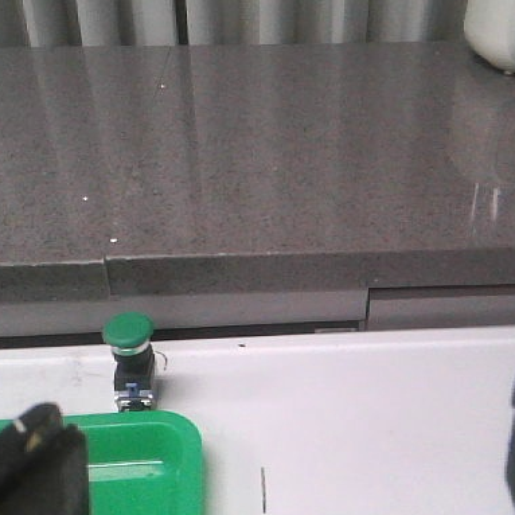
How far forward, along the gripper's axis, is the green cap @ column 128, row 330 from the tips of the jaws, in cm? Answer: 35.8 cm
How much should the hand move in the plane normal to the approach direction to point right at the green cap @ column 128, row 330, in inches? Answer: Left by 4.7 in, then down by 6.1 in
